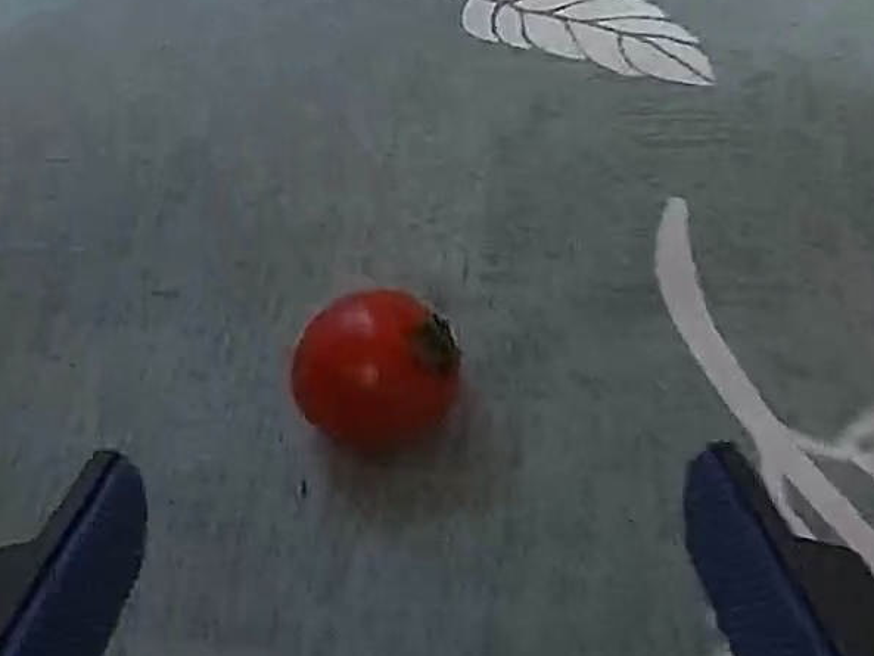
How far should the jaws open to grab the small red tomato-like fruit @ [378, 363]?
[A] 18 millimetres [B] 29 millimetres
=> B
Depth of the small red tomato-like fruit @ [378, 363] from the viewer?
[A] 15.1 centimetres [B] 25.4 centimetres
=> A
